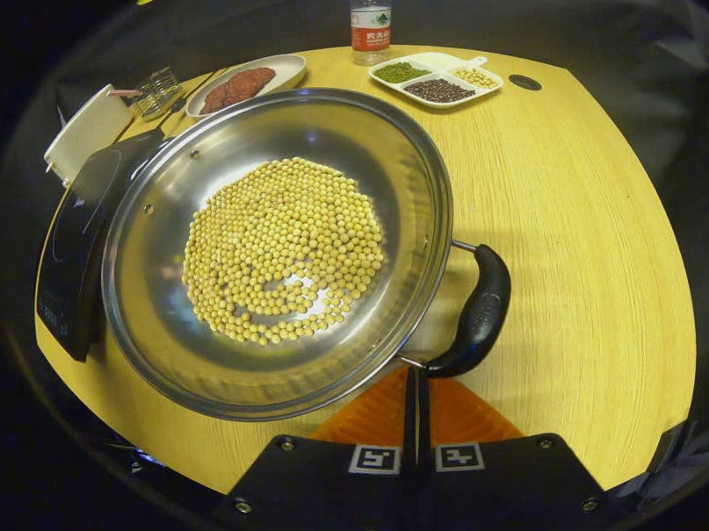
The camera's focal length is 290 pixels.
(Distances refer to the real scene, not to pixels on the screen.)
Kindly provide the distance between the point at 488,68 and the point at 583,137.
Answer: about 214 millimetres
what is distance of the point at 583,137 to the camera
Answer: about 225 millimetres
Which is farther from the spot the photo was taken from, the point at 531,277 or the point at 603,84?
Answer: the point at 603,84
Say which is more distant from the camera: the point at 439,321 or the point at 488,68.
Answer: the point at 488,68
How far does the camera sit from the point at 246,125?
Answer: about 230 millimetres
How far does the point at 253,297 lie from the point of view of this shot?
Answer: about 200 millimetres
